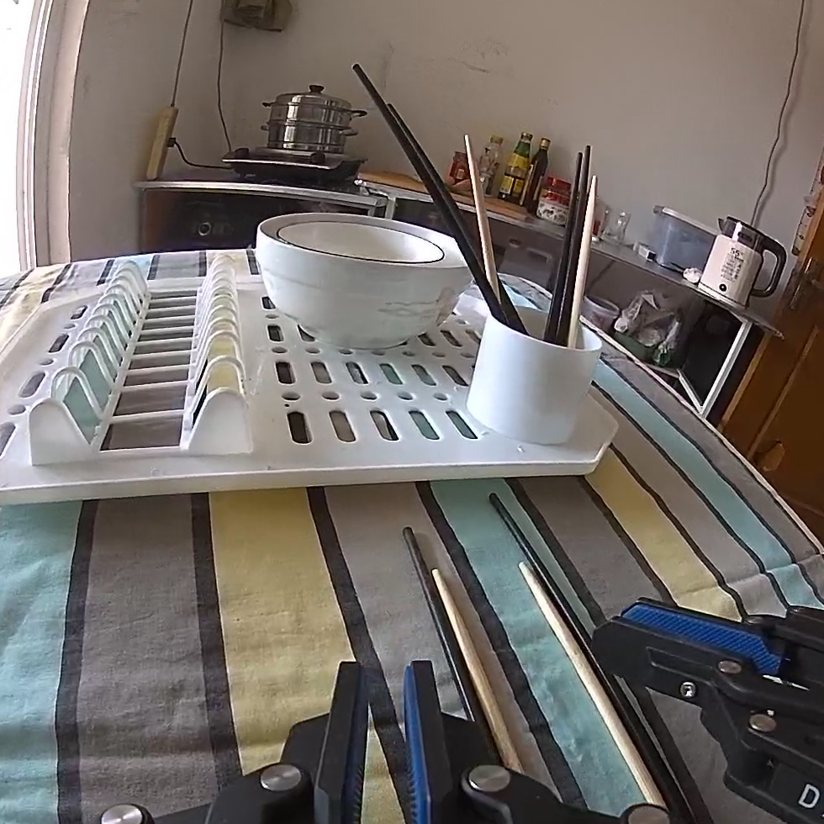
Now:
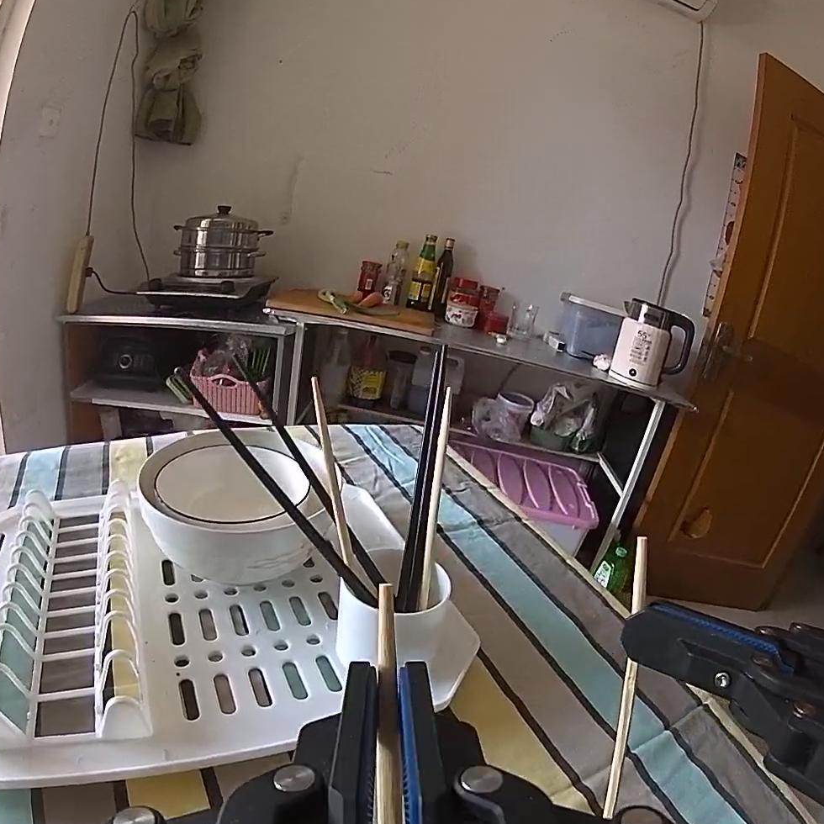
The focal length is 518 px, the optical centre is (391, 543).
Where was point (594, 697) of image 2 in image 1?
[725, 514]
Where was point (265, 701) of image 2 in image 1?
[389, 436]
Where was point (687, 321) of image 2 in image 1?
[779, 248]
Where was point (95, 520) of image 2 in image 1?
[193, 294]
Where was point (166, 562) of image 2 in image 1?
[273, 327]
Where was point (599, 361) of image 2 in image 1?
[689, 274]
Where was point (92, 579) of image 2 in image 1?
[188, 332]
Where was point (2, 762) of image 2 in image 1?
[53, 474]
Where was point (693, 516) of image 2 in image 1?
[766, 448]
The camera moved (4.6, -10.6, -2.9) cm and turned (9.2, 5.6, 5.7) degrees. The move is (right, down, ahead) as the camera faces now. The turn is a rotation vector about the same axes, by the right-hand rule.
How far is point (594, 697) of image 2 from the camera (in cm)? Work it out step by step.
In image 1: (725, 514)
Lens distortion: too large to triangulate
Depth by eye ~ 35.2 cm
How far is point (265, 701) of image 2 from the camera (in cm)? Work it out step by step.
In image 1: (389, 436)
Lens distortion: too large to triangulate
Depth by eye ~ 29.9 cm
